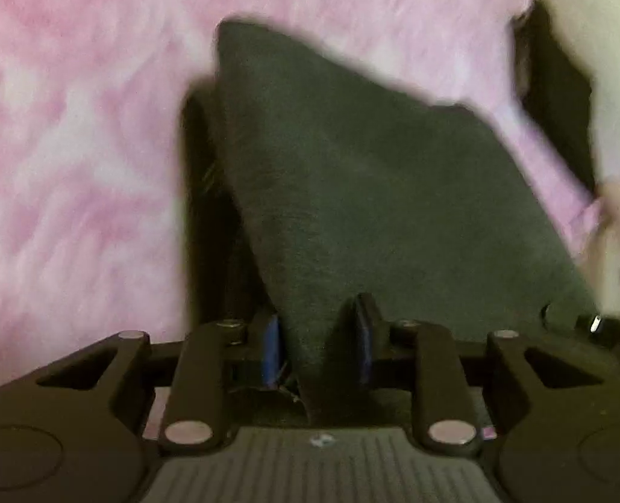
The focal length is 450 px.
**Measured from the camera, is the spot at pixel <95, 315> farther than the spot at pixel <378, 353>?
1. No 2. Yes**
2

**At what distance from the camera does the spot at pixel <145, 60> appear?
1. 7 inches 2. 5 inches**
1

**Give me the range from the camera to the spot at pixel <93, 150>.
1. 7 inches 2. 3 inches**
1

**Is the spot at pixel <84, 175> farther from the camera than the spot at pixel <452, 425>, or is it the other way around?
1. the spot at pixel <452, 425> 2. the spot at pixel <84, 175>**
2

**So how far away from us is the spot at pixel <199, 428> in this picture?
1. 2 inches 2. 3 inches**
2

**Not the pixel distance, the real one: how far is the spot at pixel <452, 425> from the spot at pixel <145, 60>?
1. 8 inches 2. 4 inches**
1

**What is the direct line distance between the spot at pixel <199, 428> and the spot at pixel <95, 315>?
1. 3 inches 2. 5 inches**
2

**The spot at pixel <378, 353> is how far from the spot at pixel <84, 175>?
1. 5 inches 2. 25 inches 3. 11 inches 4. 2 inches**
1

